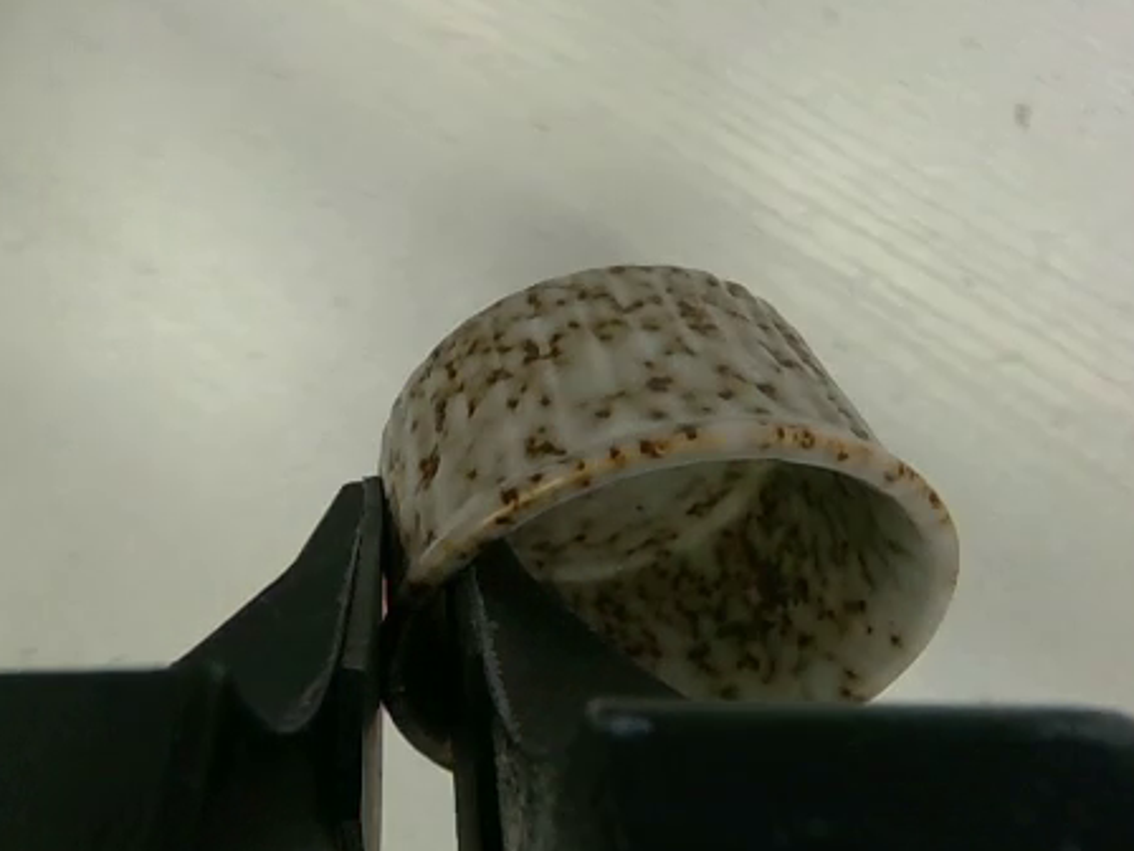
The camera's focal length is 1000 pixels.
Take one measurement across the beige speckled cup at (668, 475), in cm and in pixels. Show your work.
Real span ≈ 7.1 cm
Edge pixels: (406, 390), (955, 568)
Apparent span = sqrt((955 - 406)^2 + (568 - 390)^2) = 577 px
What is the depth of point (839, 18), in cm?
21.0
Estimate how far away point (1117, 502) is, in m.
0.21
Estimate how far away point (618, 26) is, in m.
0.22
